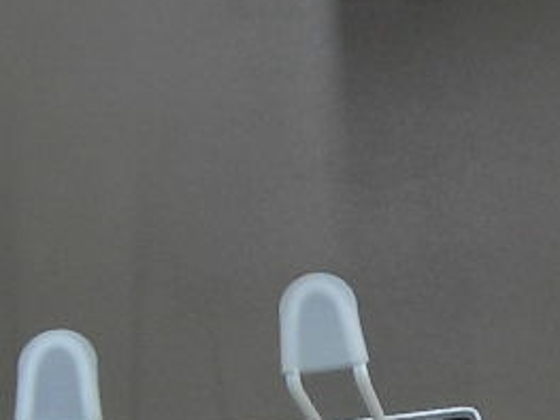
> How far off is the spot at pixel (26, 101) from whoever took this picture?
The camera is 45.8 cm from the spot at pixel (26, 101).
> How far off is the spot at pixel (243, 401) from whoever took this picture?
The camera is 39.2 cm from the spot at pixel (243, 401).
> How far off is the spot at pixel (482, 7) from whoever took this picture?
The camera is 44.6 cm from the spot at pixel (482, 7).
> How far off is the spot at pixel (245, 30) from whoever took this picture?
The camera is 45.7 cm from the spot at pixel (245, 30).
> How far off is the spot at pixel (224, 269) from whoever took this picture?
The camera is 41.5 cm from the spot at pixel (224, 269).
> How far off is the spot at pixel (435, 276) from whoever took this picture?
The camera is 40.2 cm from the spot at pixel (435, 276).
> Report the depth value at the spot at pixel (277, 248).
It's roughly 41.6 cm from the lens.
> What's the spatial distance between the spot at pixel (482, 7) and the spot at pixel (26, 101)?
About 20.8 cm, straight-line.
